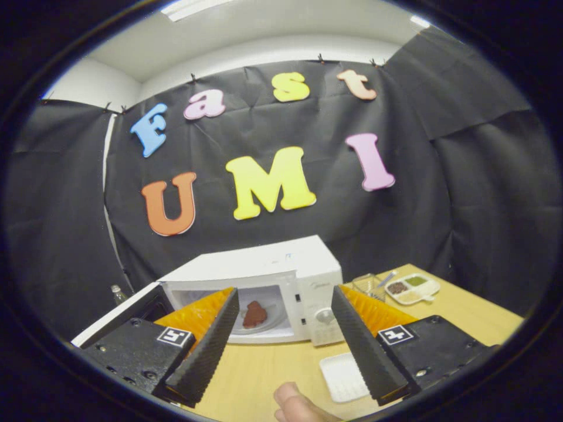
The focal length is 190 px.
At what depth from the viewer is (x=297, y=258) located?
43.2 cm

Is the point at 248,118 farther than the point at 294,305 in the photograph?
Yes

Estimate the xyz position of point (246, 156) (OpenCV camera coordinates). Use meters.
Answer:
(-0.152, -0.273, 0.782)

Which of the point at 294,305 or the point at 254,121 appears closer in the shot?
the point at 294,305

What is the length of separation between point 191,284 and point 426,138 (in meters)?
1.232

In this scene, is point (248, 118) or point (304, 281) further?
point (248, 118)

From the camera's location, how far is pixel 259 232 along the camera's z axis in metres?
0.773

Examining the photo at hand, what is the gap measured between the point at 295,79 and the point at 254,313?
1.221 m

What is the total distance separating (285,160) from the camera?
78.4 cm

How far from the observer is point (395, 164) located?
0.747m

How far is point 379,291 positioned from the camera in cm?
44.1

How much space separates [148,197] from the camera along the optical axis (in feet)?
2.488

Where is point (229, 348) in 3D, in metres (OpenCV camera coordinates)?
(-0.140, 0.424, 0.362)

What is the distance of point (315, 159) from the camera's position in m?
0.779

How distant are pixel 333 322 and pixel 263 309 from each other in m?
0.259

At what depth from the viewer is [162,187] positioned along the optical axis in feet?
2.487

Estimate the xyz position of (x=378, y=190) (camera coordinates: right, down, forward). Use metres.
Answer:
(0.431, -0.103, 0.751)

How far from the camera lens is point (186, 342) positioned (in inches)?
2.26

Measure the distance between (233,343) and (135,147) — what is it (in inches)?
45.27

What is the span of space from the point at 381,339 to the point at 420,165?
0.992 meters

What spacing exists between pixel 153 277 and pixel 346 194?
1.054 metres
